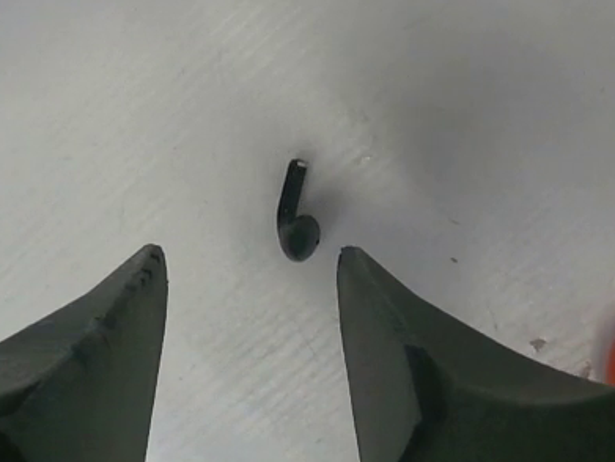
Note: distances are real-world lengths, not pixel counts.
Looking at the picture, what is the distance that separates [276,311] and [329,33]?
0.310ft

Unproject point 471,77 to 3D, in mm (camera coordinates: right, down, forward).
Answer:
(50, -47, 190)

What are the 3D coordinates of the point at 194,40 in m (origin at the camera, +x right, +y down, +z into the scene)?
(-0.039, -0.066, 0.204)

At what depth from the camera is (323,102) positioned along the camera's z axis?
7.84 inches

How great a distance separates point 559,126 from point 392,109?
0.050 meters

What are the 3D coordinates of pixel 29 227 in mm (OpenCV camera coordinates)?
(-106, -1, 225)

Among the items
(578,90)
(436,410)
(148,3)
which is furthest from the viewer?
(148,3)

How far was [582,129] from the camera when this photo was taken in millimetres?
186

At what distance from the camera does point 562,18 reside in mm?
183

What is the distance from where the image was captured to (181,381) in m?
0.221

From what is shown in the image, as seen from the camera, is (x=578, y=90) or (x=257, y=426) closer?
(x=578, y=90)

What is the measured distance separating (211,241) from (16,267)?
81 mm

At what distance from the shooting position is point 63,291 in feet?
0.739

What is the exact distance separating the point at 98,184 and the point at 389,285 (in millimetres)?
138

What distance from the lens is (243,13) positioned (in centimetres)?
20.0

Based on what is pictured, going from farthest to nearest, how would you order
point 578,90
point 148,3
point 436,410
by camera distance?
point 148,3 > point 578,90 > point 436,410

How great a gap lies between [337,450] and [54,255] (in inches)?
4.87

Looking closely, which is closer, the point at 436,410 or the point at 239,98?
the point at 436,410

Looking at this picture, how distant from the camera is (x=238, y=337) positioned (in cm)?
21.5

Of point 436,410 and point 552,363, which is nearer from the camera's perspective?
point 436,410

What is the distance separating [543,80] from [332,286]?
91mm

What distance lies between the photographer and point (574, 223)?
190mm

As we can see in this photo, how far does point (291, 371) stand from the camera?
0.212 metres
